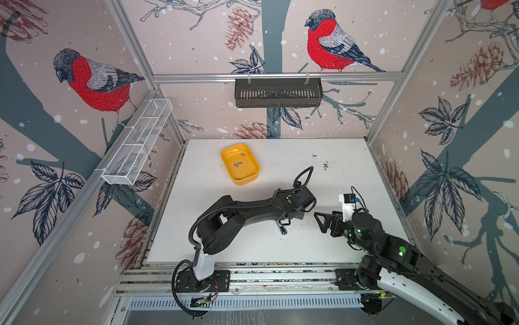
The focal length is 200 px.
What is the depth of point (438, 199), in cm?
75.6
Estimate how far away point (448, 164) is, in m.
0.70
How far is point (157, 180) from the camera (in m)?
1.02
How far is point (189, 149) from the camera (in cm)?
120.4
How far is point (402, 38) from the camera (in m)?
0.84
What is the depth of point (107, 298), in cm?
69.7
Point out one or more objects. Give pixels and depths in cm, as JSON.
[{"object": "white wire mesh basket", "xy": [137, 137], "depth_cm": 81.3}, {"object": "aluminium base rail", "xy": [287, 286], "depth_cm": 73.8}, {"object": "black hanging wire basket", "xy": [258, 92], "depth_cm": 108.0}, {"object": "yellow plastic tray", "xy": [242, 167], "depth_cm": 110.2}, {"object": "aluminium frame corner post", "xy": [117, 8], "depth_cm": 72.2}, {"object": "aluminium top crossbar", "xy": [155, 75], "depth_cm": 93.8}]
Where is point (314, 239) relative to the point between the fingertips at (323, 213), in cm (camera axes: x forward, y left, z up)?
10.7, 0.6, -14.5
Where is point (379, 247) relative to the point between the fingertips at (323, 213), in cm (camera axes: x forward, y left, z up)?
-21.1, -9.0, -3.1
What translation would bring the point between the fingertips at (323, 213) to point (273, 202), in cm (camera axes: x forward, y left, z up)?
-14.4, 19.5, 7.4
